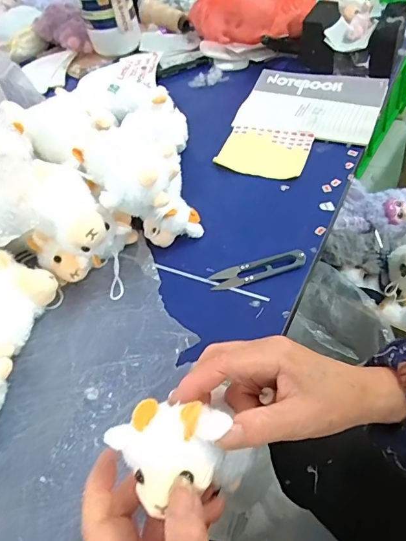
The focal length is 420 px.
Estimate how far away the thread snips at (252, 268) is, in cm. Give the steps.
Endpoints: (210, 280), (304, 253)
Physical size: about 10.5 cm
Size in the image = sqrt((304 - 210)^2 + (280 - 253)^2) = 98 px
Depth = focal length * physical size / size in the image = 420 * 10.5 / 98 = 45.0 cm
